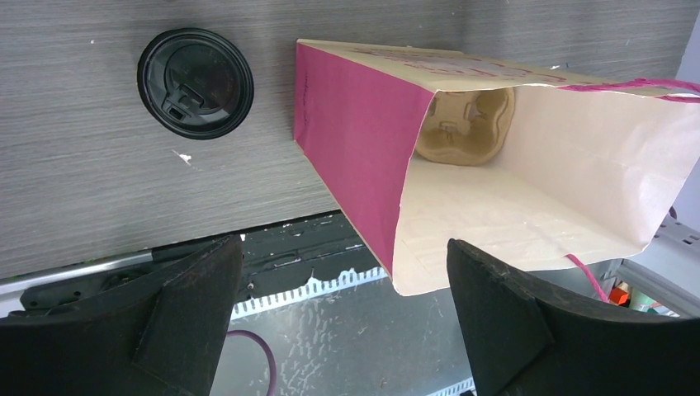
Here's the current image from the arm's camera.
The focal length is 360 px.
Measured from the camera, the black lid is 311 mm away.
Only counting the approach direction, the pink-handled cream paper bag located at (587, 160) is forward of the fingertip plane by 137 mm.
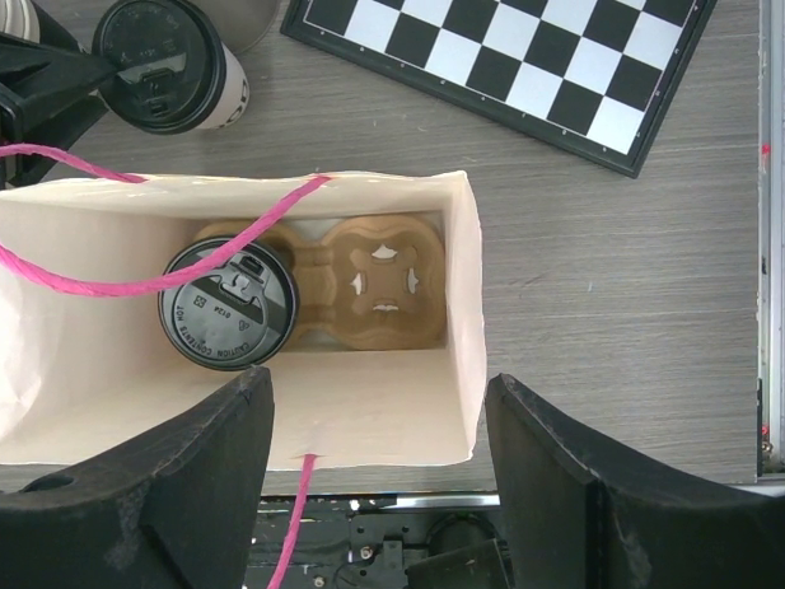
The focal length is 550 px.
Measured from the camera, the cream paper bag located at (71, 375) is 285 mm away.
Only counting the approach direction, the chessboard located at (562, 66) is forward of the fingertip plane by 353 mm.
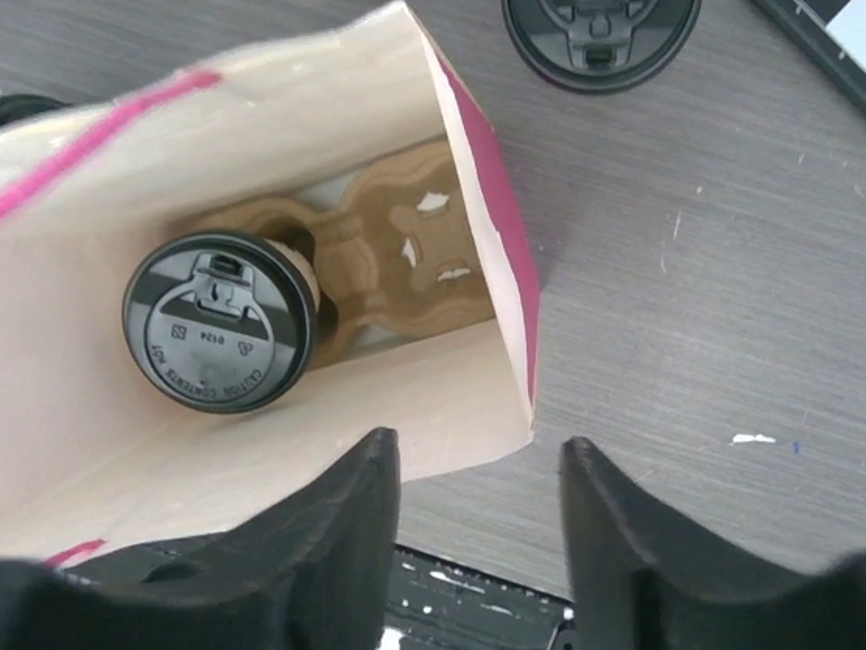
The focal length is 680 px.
Measured from the camera, the paper bag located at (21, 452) is 263 mm away.
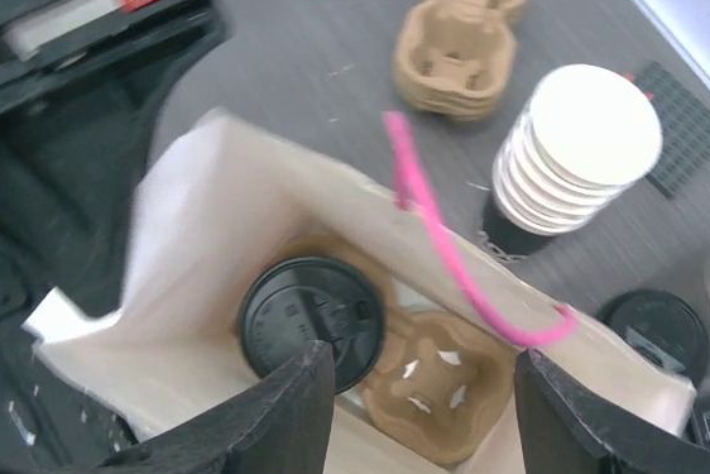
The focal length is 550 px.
Measured from the camera, the cream paper bag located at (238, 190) is 250 mm away.
